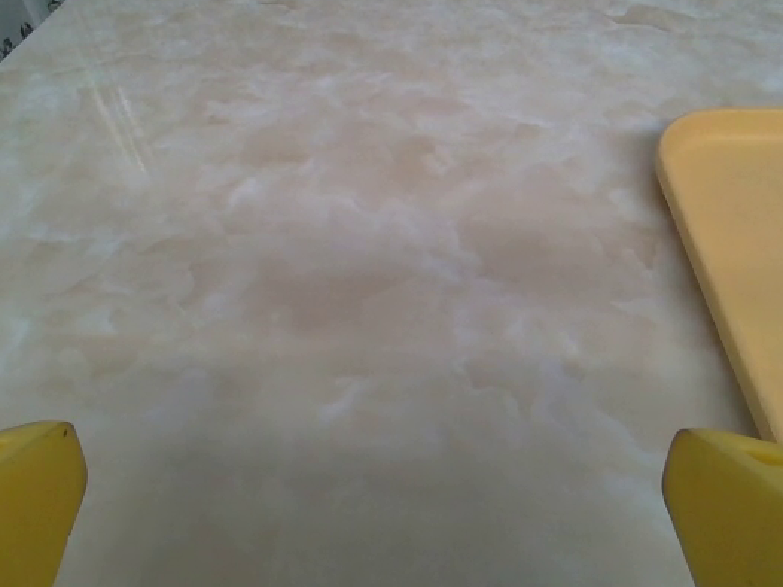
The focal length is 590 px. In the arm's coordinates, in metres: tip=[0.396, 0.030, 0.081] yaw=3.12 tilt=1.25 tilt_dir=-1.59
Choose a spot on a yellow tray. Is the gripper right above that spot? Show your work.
Yellow tray: at (756, 181)
Going straight down, the gripper lands at: (377, 583)
Error right in the picture ≈ 0.149 m
Error up in the picture ≈ 0.137 m
Picture right, in the arm's axes = (cos(yaw), sin(yaw)) = (cos(3.12), sin(3.12)) = (-1.000, 0.022)
Picture up, in the arm's axes = (-sin(yaw), cos(yaw)) = (-0.022, -1.000)
Move = error right × picture right + error up × picture up = 0.149 × (-1.000, 0.022) + 0.137 × (-0.022, -1.000) = (-0.152, -0.134) m
Target = tip + move = (0.396, 0.030) + (-0.152, -0.134) = (0.244, -0.104) m
Distance to move = √((-0.152)² + (-0.134)²) = 0.203 m
Lined up (within 0.02 m)? 0.203 ≥ 0.02, so no
